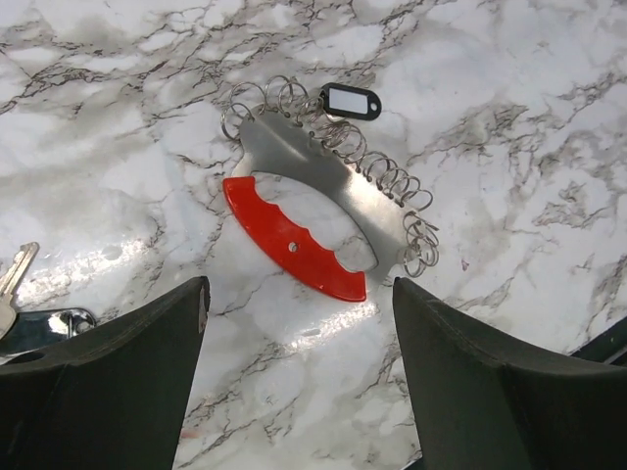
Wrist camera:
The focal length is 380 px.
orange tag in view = no
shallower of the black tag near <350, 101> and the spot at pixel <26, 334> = the spot at pixel <26, 334>
